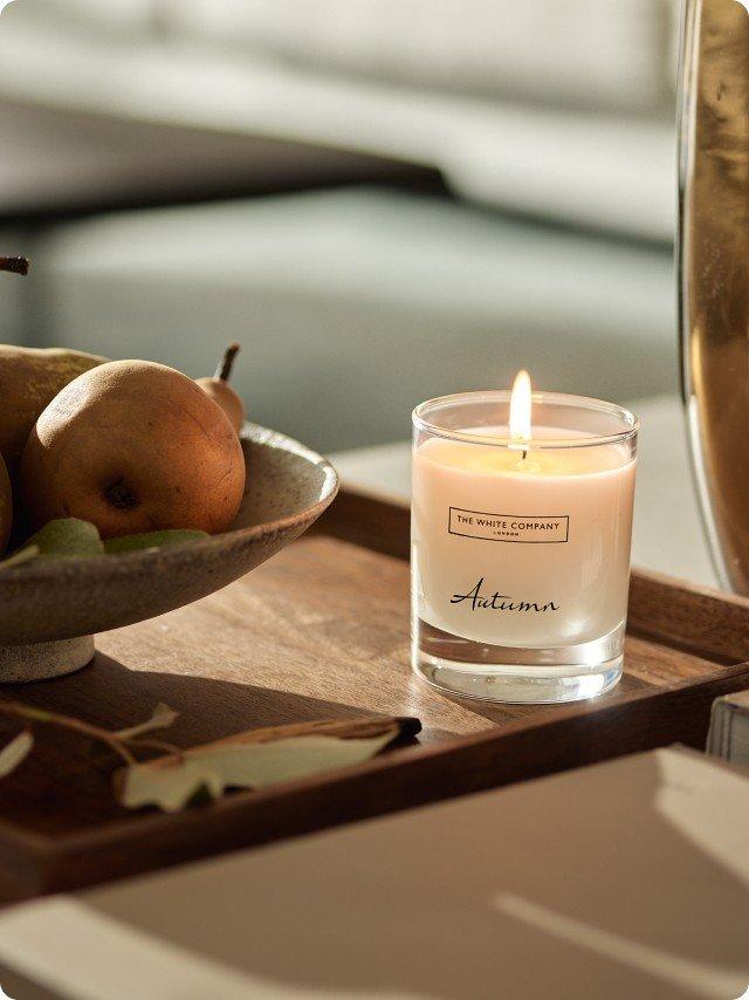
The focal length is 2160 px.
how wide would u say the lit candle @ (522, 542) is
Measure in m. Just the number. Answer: 0.072
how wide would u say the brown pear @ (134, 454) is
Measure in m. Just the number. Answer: 0.071
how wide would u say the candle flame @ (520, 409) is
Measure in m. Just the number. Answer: 0.006
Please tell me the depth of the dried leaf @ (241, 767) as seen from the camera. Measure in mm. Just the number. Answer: 631
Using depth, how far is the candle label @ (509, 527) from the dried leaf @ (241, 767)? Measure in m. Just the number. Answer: 0.131
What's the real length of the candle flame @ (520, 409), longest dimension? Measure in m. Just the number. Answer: 0.025
